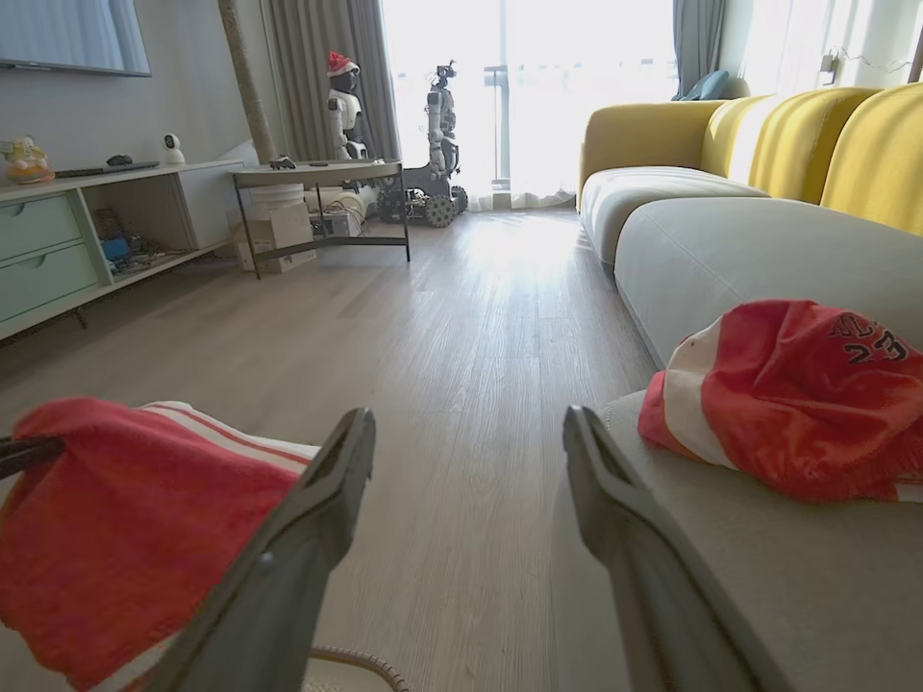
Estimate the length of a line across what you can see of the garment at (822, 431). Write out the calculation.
Physical span ≈ 11.2 cm
Edges: (798, 497), (866, 319)
Span in the image = √((866 − 798)² + (497 − 319)²) = 191 px
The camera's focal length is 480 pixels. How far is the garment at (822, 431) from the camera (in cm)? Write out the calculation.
Depth = focal length × physical span / span in the image = 480 × 11.2 / 191 = 28.1 cm
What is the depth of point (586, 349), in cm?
139.1
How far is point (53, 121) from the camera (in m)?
1.819
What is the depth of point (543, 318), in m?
1.630
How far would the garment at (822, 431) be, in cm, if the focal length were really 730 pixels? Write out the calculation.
Depth = focal length × physical span / span in the image = 730 × 11.2 / 191 = 42.8 cm
